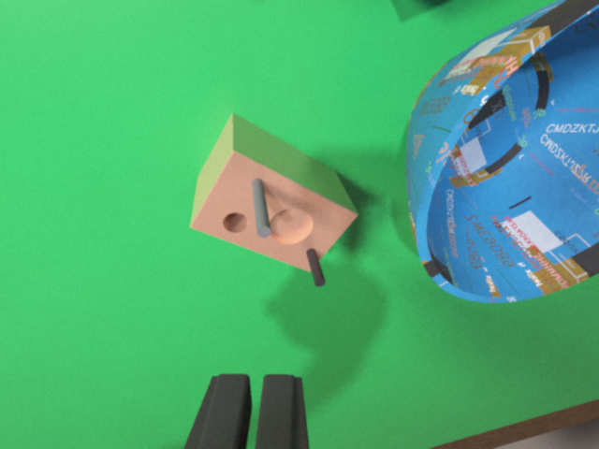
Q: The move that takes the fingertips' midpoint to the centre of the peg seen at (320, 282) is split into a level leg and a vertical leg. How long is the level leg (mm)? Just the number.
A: 40
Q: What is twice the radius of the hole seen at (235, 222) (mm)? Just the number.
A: 13
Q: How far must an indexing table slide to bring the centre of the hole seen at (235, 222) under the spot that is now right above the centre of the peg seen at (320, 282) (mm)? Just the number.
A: 47
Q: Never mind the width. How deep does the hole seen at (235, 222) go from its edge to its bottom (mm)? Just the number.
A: 17
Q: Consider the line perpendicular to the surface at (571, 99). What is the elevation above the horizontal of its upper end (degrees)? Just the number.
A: 25
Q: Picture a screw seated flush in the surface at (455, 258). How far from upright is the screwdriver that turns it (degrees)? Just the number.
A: 71
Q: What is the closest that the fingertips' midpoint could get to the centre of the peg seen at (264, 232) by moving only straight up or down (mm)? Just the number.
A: 28
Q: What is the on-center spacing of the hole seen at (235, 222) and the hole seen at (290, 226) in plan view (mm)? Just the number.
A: 29
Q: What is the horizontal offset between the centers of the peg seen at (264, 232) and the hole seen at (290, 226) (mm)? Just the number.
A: 32
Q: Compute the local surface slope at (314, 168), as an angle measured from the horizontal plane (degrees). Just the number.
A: 90
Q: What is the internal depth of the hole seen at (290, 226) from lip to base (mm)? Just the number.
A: 5
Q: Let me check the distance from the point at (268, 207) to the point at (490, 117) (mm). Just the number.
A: 161
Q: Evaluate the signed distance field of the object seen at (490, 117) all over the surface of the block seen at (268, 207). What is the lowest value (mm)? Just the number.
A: 26
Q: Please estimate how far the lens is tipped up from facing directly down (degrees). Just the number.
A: 38
